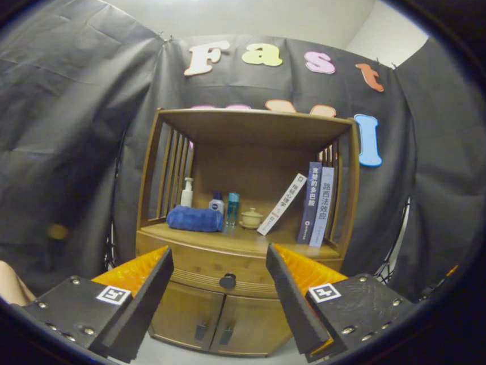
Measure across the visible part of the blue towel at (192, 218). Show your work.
Real span ≈ 16.6 cm
Edge pixels: (167, 216), (222, 222)
Span in the image = √((222 - 167)² + (222 - 216)²) = 55 px
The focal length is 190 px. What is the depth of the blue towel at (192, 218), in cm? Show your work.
Distance from the camera = focal length · real span / span in the image = 190 · 16.6 / 55 = 57.3 cm
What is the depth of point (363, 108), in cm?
73.9
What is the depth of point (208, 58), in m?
0.935
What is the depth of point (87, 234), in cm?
62.6
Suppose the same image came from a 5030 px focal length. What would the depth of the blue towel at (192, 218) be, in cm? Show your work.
Distance from the camera = focal length · real span / span in the image = 5030 · 16.6 / 55 = 1518.1 cm
